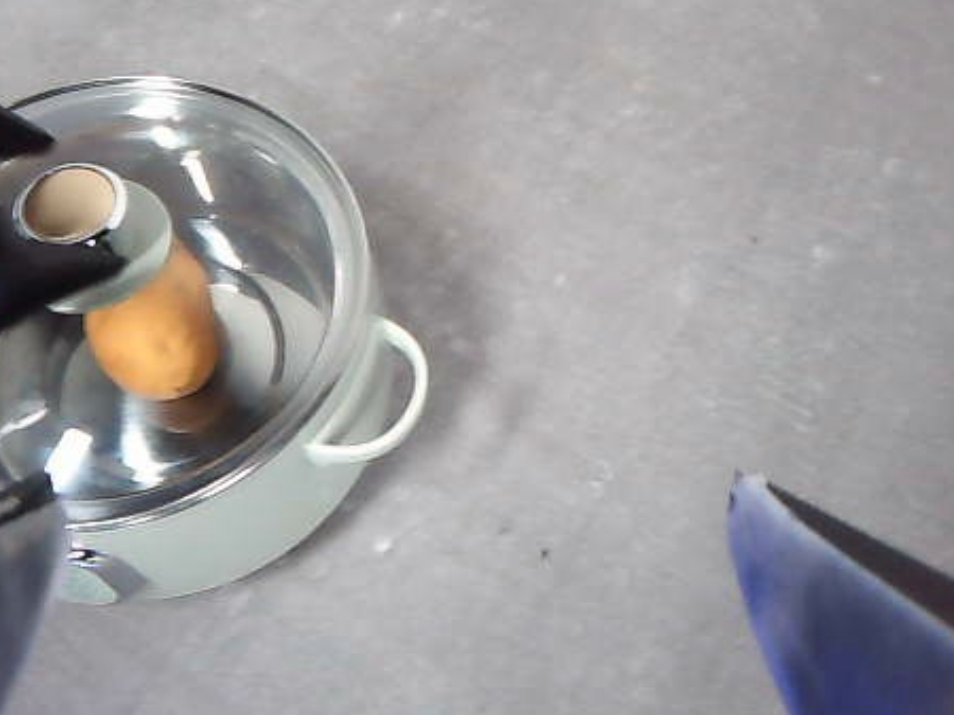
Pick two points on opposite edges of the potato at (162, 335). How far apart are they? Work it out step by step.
True size ≈ 6.3 cm
Edges: (112, 379), (211, 294)
Apparent size = sqrt((211 - 112)^2 + (379 - 294)^2) = 130 px
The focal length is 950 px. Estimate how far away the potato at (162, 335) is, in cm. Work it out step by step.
Distance = focal length * true size / apparent size = 950 * 6.3 / 130 = 46.0 cm
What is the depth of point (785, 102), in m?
0.636
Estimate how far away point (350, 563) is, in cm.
51.0
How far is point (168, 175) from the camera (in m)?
0.506
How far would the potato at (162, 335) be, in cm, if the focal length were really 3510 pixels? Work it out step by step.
Distance = focal length * true size / apparent size = 3510 * 6.3 / 130 = 170.1 cm
